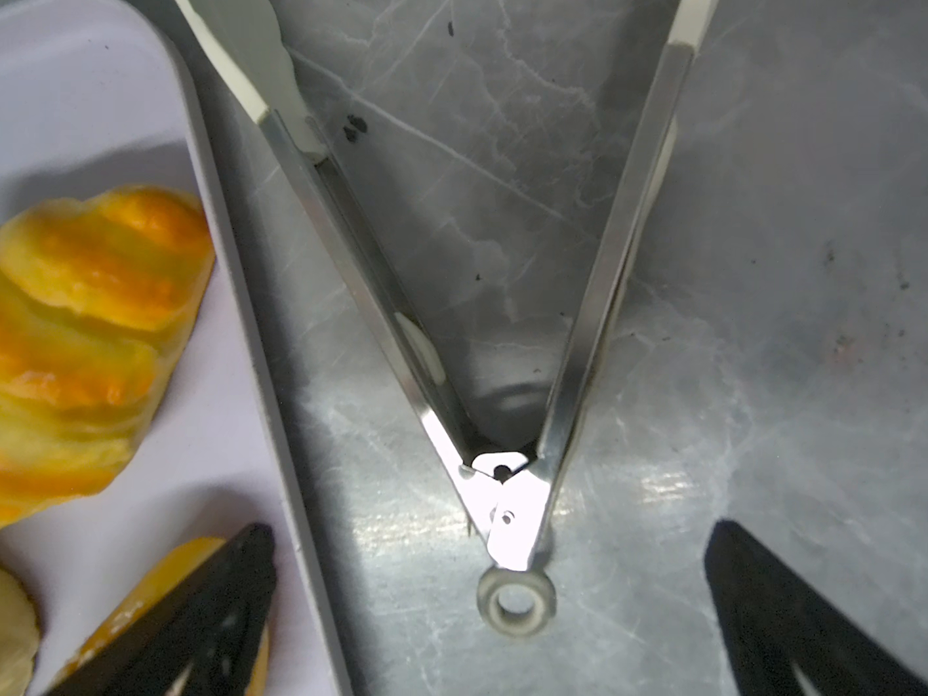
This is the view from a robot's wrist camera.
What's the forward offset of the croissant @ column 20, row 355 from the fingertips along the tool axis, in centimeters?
3.2 cm

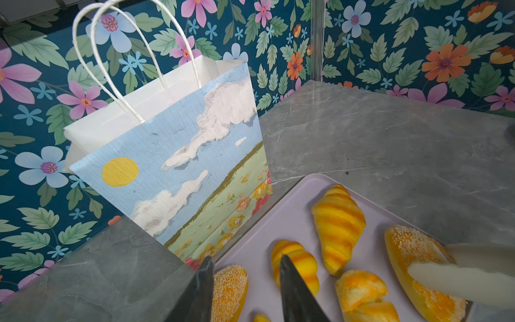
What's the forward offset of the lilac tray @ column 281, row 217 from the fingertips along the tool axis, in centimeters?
21.5 cm

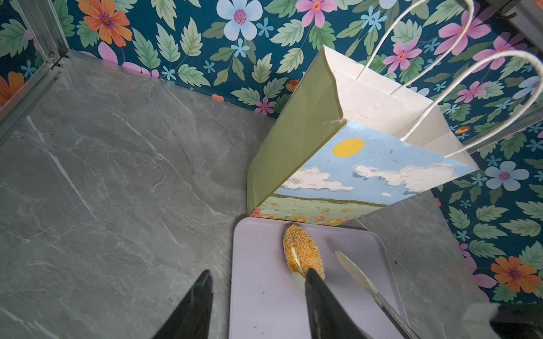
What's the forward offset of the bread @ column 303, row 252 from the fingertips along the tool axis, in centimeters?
17.3 cm

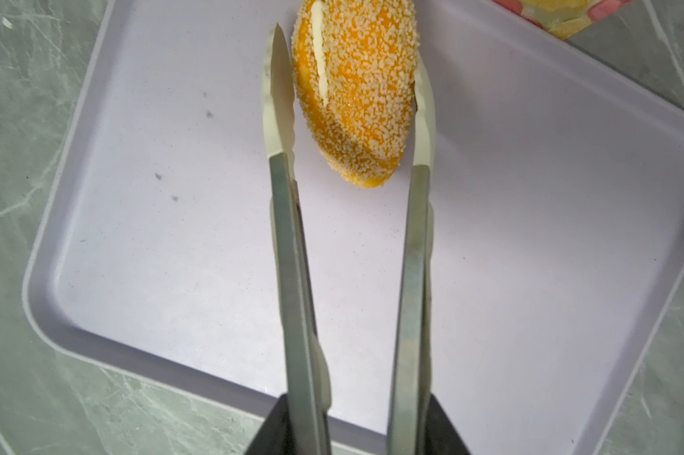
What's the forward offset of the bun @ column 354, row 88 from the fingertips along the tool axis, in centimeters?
9.7 cm

